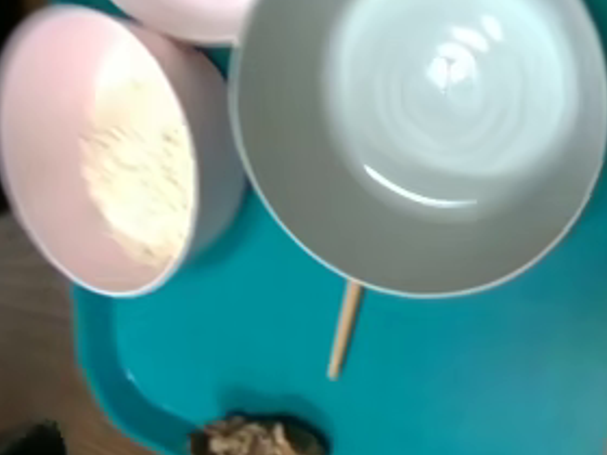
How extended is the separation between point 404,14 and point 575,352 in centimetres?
13.8

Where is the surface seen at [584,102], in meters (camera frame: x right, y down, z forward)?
(0.087, -0.038, 0.207)

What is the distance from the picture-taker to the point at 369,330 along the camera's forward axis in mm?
302

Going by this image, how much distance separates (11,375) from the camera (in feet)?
1.563

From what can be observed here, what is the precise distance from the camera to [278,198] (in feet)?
0.786

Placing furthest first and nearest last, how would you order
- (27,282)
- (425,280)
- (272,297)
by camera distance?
(27,282) → (272,297) → (425,280)

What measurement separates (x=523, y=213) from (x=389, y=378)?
0.355 feet

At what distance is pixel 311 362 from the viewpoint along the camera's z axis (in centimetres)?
32.6

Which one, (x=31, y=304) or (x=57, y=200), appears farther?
(x=31, y=304)

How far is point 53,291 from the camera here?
428mm

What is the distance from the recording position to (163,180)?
1.058ft

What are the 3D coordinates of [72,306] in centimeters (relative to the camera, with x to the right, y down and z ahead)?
(-11.9, 4.1, 39.0)

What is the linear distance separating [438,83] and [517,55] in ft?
0.098

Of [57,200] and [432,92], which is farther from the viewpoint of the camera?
[57,200]

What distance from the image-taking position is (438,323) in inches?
11.06

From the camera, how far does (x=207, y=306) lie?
356 mm

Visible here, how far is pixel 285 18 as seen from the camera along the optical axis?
0.230 metres

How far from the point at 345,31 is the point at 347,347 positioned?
0.450ft

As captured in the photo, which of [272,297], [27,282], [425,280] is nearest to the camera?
[425,280]

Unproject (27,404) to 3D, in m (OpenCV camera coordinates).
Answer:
(-0.171, 0.111, 0.475)

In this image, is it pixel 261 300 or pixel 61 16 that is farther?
pixel 261 300

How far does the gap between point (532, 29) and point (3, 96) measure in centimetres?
22.9

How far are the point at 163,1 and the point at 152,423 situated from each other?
8.58 inches
